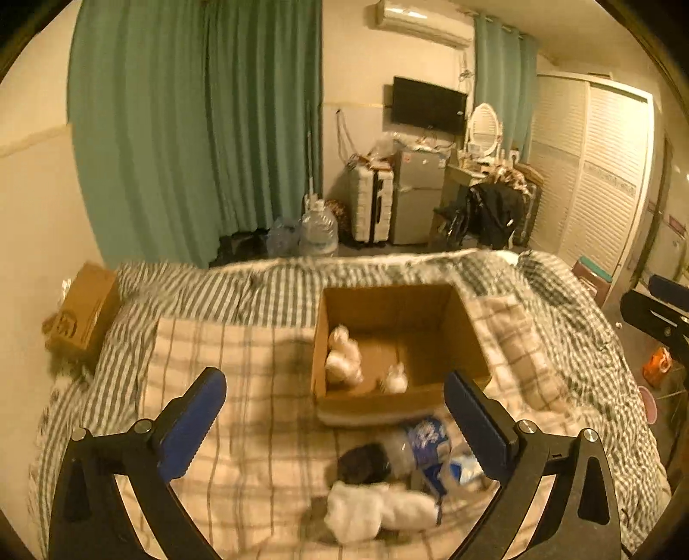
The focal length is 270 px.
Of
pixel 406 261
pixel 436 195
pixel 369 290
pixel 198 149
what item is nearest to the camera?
pixel 369 290

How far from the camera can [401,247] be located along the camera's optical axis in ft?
6.918

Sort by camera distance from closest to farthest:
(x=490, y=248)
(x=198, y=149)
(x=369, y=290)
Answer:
1. (x=369, y=290)
2. (x=490, y=248)
3. (x=198, y=149)

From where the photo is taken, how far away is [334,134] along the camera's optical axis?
190.1 centimetres

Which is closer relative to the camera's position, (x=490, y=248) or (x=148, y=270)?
(x=148, y=270)

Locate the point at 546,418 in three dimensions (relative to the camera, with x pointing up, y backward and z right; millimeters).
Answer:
(-195, -281, 334)

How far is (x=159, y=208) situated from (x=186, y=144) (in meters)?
0.588

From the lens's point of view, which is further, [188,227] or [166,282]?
[188,227]

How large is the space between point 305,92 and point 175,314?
2.109 metres

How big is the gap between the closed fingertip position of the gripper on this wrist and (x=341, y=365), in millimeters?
244

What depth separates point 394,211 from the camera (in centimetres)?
197.7

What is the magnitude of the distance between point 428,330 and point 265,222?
2112 millimetres

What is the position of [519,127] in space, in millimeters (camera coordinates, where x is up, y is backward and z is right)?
(1733, -1827, 1923)

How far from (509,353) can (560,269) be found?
39.0cm

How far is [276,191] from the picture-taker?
7.040 feet

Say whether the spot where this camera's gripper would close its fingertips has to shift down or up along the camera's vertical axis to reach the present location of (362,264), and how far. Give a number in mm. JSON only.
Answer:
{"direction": "up", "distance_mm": 105}

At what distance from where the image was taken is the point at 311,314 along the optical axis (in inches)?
19.83

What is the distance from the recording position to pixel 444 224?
1.525 metres

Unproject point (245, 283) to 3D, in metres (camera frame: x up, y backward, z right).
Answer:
(0.025, -0.565, -0.197)

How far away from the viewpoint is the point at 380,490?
0.232 meters

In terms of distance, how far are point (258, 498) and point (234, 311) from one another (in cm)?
35.2

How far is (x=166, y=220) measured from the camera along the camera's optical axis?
1.138 metres

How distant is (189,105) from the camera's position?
1230mm

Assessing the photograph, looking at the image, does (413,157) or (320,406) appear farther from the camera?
(413,157)

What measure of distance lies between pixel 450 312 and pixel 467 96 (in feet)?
8.029

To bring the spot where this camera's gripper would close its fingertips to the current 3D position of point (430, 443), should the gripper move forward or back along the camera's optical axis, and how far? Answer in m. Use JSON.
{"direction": "forward", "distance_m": 0.135}

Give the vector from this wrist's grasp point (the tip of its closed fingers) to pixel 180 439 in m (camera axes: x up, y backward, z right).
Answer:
(-0.012, 0.065, -0.049)
